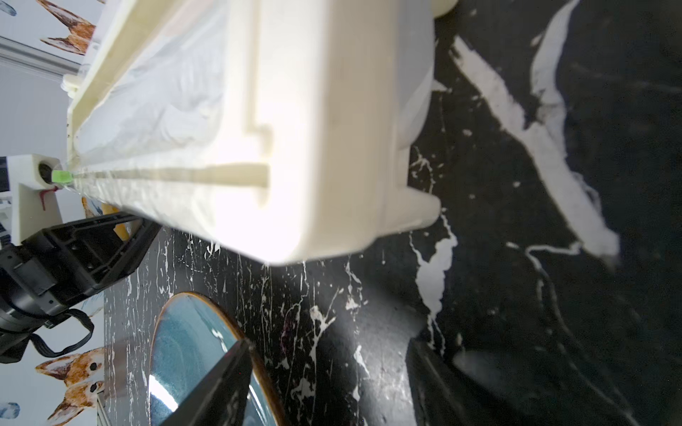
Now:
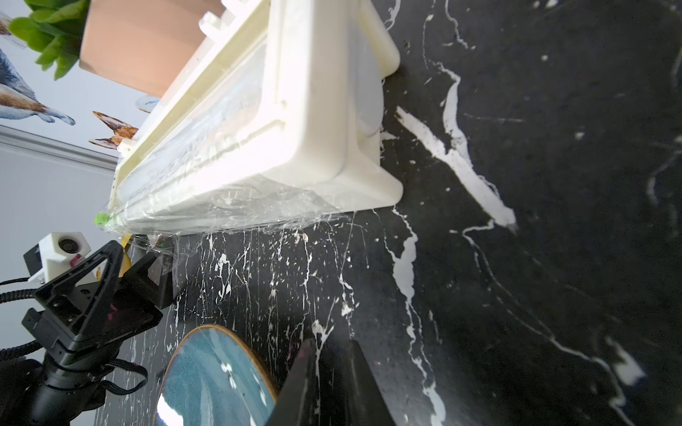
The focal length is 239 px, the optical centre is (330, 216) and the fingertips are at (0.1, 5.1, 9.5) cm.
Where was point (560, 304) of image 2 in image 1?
[655, 376]
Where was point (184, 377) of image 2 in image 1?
[175, 335]
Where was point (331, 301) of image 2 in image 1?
[334, 290]
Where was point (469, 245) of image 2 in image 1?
[532, 268]
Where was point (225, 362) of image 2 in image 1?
[214, 329]
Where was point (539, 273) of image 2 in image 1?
[633, 331]
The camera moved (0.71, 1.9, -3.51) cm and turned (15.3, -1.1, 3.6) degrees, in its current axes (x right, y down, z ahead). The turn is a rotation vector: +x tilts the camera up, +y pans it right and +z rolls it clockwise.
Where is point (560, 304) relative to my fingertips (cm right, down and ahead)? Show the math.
In image 1: (655, 376)
Lens distortion: small
Without the rotation = (655, 376) rotated by (-15.3, 1.1, -3.6) degrees = (770, 469)
Parallax in x = 770 - 560 = 210 px
Pixels from centre = 770 - 330 = 440 px
Depth = (focal length * move right - pixels from centre * move ahead) / parallax = (239 * 0.71 - 440 * (-3.51)) / 210 = (169.69 - (-1544.4)) / 210 = 1714.09 / 210 = 8.2 cm
Right of the camera: about 8.0 cm
Down from the camera: about 2.8 cm
From the fingertips = (right, down, depth) - fingertips = (8.0, 2.8, 8.2) - (0.1, 5.1, 9.5) = (7.9, -2.3, -1.3) cm
Between the fingers? no
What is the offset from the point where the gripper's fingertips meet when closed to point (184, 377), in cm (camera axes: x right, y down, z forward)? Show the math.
In image 1: (175, 335)
Lens distortion: small
Without the rotation = (175, 335) rotated by (-15.3, 1.1, -3.6) degrees = (162, 439)
Parallax in y = 439 - 377 = 62 px
Pixels from centre = 439 - 216 = 223 px
Depth = (focal length * move down - pixels from centre * move ahead) / parallax = (239 * 1.9 - 223 * (-3.51)) / 62 = (454.1 - (-782.73)) / 62 = 1236.83 / 62 = 19.9 cm
Right of the camera: about -12.1 cm
Down from the camera: about 12.5 cm
From the fingertips = (right, down, depth) - fingertips = (-12.1, 12.5, 19.9) - (0.1, 5.1, 9.5) = (-12.2, 7.4, 10.4) cm
Between the fingers? no
